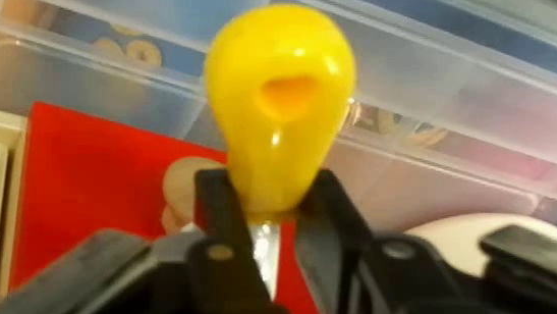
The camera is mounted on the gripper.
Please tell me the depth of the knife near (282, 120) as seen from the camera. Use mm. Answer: 150
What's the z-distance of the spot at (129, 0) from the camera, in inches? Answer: 9.7
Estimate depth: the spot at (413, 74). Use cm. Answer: 29.3
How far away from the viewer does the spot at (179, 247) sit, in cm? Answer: 13.1
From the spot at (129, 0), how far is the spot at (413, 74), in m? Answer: 0.111
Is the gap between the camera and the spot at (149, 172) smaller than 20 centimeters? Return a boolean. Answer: False
